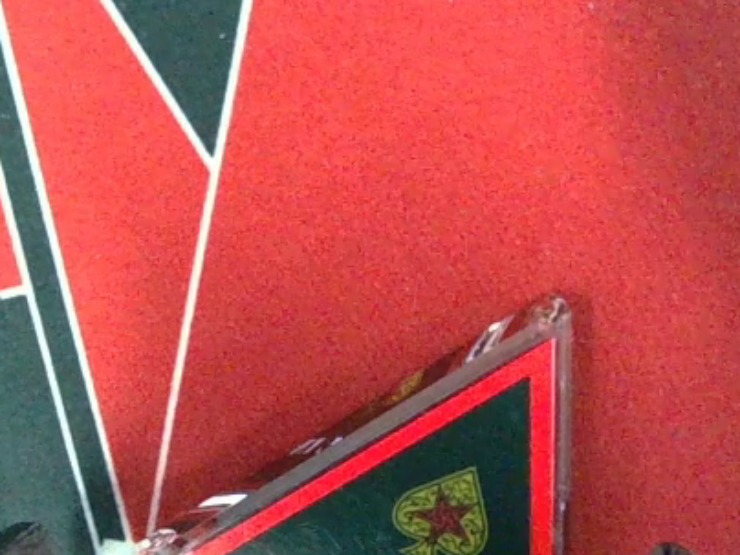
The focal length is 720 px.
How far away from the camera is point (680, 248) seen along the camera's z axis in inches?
3.65

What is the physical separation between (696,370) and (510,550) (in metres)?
0.034

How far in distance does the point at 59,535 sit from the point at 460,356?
63 mm

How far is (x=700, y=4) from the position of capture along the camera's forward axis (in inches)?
3.48

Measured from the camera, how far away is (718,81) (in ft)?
0.294

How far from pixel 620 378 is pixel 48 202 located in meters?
0.078

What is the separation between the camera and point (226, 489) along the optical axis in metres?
0.097

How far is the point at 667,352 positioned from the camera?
0.095m

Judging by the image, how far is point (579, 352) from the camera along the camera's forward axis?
0.311 ft

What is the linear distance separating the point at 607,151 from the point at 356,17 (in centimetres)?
3.5

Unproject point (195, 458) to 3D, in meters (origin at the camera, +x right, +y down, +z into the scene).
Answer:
(-0.024, 0.025, 0.097)

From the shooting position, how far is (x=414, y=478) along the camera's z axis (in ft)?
0.287

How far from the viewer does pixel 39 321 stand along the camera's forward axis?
0.095m

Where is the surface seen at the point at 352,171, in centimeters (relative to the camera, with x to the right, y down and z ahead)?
(-0.2, -1.3, 9.2)

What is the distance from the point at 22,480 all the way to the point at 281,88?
65mm

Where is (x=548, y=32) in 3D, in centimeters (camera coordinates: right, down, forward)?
(2.1, -2.9, 8.9)

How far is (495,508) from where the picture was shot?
0.088 metres

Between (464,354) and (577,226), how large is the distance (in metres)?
0.022
